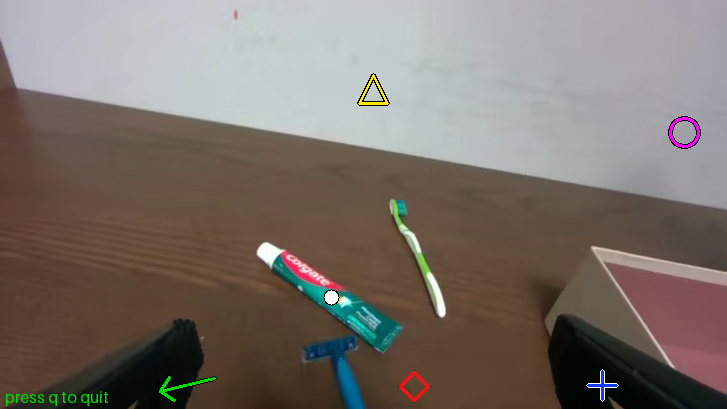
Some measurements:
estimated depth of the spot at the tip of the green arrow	78 mm
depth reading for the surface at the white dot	306 mm
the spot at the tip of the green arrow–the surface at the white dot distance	232 mm
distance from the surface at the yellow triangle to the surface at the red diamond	429 mm
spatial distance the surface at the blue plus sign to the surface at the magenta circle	695 mm
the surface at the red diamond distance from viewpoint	268 mm
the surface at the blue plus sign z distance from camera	74 mm
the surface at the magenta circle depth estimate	577 mm
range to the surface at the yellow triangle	564 mm
